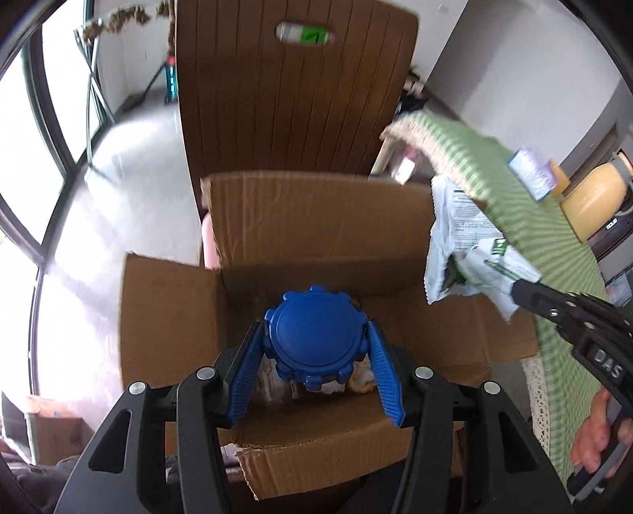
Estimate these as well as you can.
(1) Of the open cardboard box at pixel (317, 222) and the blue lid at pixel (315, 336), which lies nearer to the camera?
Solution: The blue lid.
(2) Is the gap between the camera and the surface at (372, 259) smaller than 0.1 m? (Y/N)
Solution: N.
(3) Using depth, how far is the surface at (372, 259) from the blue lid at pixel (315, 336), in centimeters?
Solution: 14.5 cm.
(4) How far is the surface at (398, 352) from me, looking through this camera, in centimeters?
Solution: 9.4 cm.
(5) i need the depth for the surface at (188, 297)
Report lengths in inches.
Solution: 6.6 in.
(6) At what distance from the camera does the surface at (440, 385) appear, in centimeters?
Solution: 6.7 cm.
